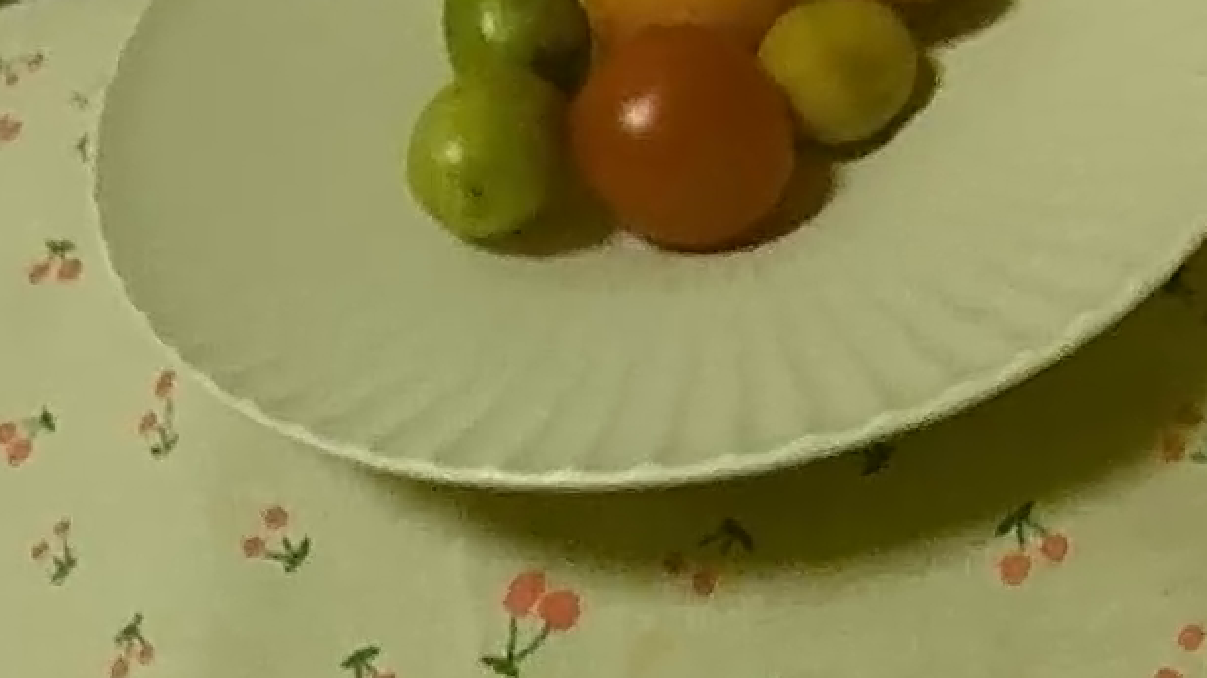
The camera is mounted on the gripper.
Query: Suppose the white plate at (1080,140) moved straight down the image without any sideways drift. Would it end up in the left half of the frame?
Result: No
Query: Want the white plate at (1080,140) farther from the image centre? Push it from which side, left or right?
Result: Left
